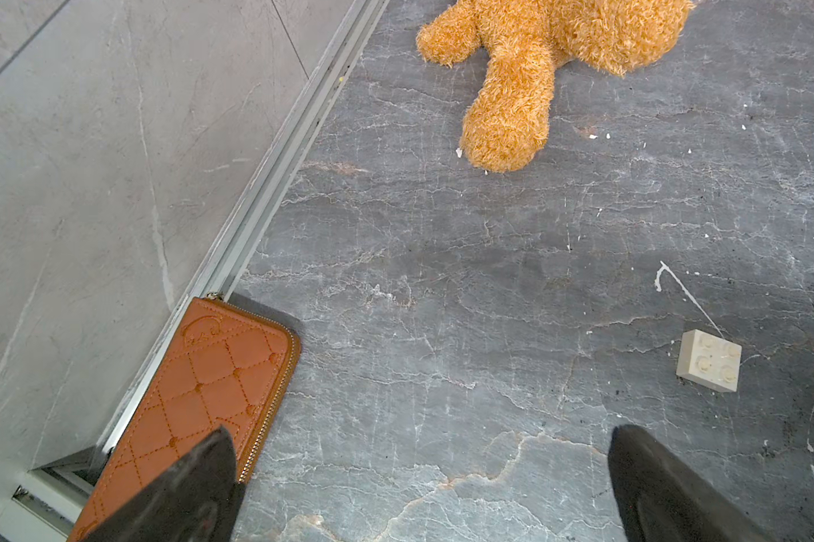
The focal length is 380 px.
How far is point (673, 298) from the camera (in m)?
0.311
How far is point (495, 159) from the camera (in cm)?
32.4
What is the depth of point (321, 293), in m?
0.340
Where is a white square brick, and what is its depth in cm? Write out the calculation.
Pixel: (707, 353)
Opposite edges: (702, 384), (718, 337)
Size in the image = √((718 − 702)² + (384 − 337)²) = 50 px
True size ≈ 3.4 cm
Depth = focal length × true size / size in the image = 380 × 3.4 / 50 = 25.8 cm
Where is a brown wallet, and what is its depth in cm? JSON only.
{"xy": [230, 358], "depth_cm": 29.6}
